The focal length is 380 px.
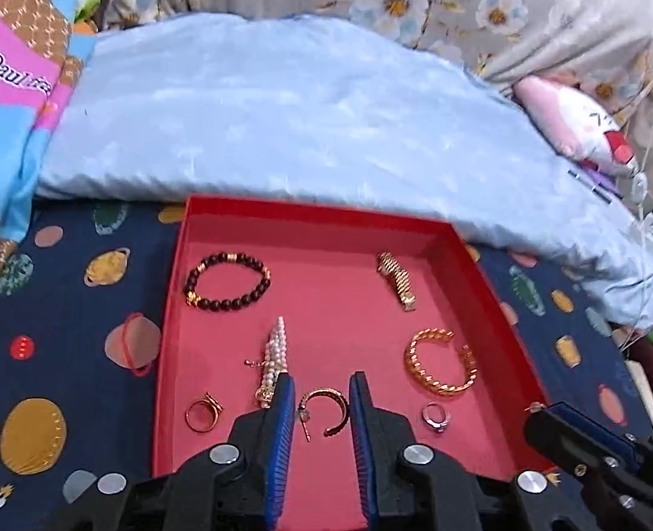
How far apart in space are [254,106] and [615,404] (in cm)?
56.0

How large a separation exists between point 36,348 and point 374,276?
28.2 cm

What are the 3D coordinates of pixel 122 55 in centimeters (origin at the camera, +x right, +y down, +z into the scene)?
(-36.8, -39.1, 53.2)

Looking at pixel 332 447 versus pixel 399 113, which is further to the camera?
pixel 399 113

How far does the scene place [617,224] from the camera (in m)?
0.64

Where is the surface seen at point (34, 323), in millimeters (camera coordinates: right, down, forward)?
(-214, 39, 211)

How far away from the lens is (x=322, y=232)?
1.064 ft

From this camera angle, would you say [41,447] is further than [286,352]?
No

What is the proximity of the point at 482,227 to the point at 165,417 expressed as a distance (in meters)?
0.37

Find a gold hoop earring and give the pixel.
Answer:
[325, 412]

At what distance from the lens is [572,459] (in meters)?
0.11

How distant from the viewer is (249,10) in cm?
85.4

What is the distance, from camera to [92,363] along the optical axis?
0.20 m

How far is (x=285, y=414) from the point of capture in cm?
9.5

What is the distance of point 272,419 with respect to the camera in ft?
0.30

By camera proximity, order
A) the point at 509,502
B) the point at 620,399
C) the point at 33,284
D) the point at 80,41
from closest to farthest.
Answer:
the point at 509,502 < the point at 33,284 < the point at 620,399 < the point at 80,41

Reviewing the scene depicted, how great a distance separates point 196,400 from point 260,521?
0.546 feet

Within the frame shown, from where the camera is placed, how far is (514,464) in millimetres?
223
